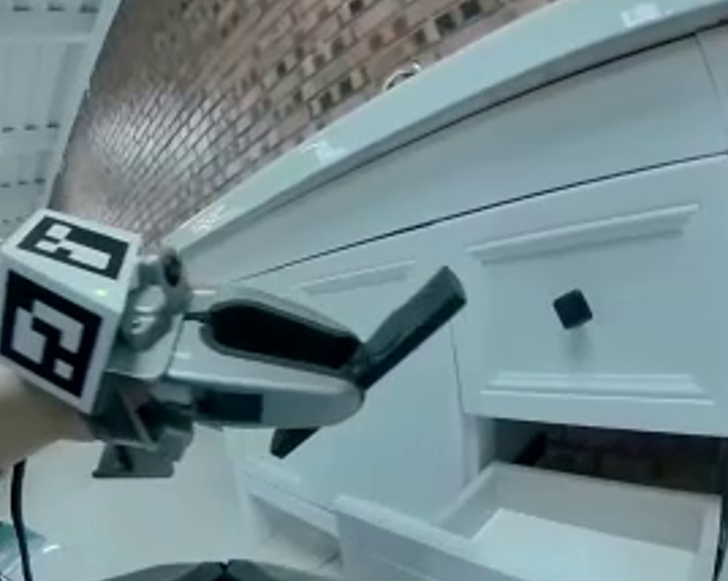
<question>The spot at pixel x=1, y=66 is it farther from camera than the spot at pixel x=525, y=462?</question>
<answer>Yes</answer>
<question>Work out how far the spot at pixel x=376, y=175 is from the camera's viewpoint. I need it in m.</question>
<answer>0.515</answer>
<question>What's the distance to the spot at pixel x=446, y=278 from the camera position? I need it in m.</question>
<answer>0.197</answer>
